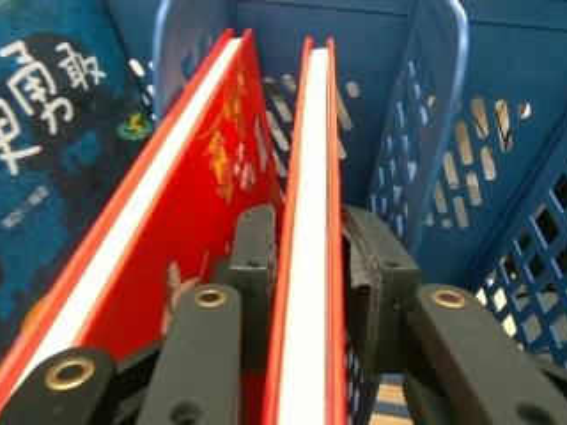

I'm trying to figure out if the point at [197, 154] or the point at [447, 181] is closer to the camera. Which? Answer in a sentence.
Of the point at [447, 181] and the point at [197, 154], the one nearer the lens is the point at [197, 154].
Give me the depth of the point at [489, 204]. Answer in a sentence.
The distance from the camera to the point at [489, 204] is 8.9in.
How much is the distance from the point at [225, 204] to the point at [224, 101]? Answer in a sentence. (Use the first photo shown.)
The distance of the point at [225, 204] from the point at [224, 101] is about 1.5in.
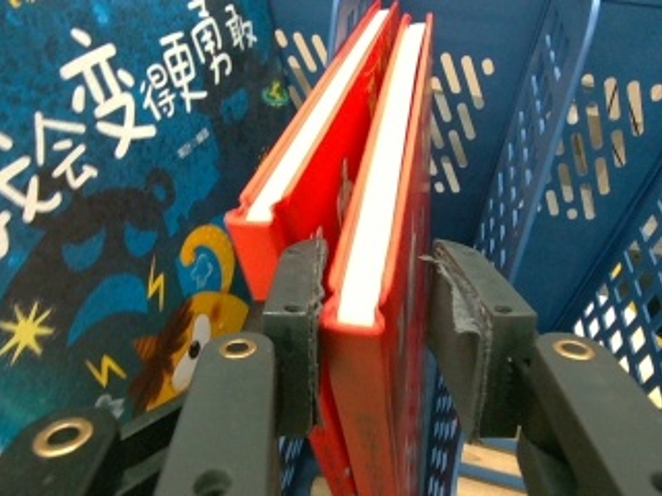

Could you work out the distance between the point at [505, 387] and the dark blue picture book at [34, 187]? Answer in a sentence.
Measured point to point, the point at [505, 387] and the dark blue picture book at [34, 187] are 5.3in apart.
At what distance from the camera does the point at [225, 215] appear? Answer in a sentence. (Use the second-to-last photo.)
The camera is separated from the point at [225, 215] by 4.9in.
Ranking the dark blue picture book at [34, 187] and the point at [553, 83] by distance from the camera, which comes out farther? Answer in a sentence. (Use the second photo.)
Of the pair the dark blue picture book at [34, 187] and the point at [553, 83], the one farther out is the point at [553, 83].
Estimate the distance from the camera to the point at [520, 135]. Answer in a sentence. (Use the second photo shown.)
The point at [520, 135] appears at a camera distance of 8.3in.
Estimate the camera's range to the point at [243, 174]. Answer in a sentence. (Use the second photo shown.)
From the lens, the point at [243, 174] is about 9.1in away.
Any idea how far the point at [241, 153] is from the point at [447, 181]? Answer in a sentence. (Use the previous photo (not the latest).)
The estimated distance from the point at [447, 181] to the point at [241, 153] is 5.0in.
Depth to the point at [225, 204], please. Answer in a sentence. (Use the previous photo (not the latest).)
The range from the camera to the point at [225, 204] is 4.9in.
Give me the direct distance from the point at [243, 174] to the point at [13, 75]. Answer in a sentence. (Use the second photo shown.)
Taking depth into account, the point at [243, 174] and the point at [13, 75] are 4.5in apart.
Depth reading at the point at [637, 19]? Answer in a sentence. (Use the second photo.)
The scene depth at the point at [637, 19] is 7.8in.
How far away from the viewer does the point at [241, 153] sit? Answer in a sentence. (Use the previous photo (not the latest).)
The picture puts the point at [241, 153] at a depth of 6.0in.
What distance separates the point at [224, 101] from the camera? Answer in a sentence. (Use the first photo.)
Along the camera's viewing axis, the point at [224, 101] is 5.3in out.
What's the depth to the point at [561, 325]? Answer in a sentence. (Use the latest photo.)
The scene depth at the point at [561, 325] is 12.9in.
